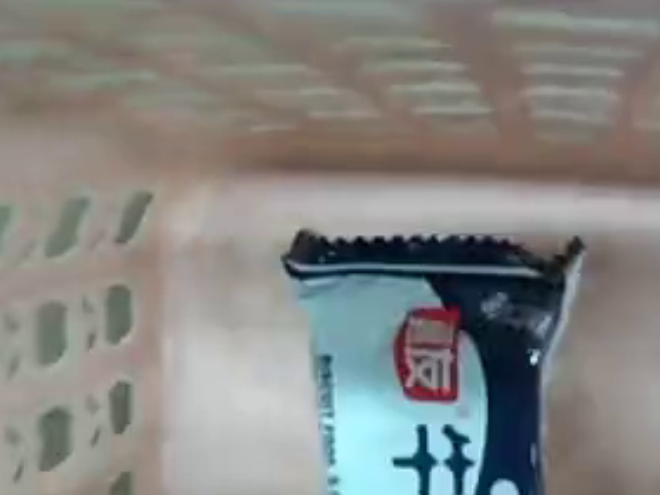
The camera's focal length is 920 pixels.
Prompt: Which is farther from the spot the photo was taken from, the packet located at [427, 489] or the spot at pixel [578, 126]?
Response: That would be the spot at pixel [578, 126].

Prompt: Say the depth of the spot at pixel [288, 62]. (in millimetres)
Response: I'd say 126 millimetres.

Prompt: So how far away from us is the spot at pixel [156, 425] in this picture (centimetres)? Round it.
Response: It's roughly 23 centimetres from the lens.

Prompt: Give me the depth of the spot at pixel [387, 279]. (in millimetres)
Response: 118 millimetres from the camera.

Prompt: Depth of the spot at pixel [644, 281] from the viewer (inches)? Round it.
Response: The spot at pixel [644, 281] sits about 8 inches away.

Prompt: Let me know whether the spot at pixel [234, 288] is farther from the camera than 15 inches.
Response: no

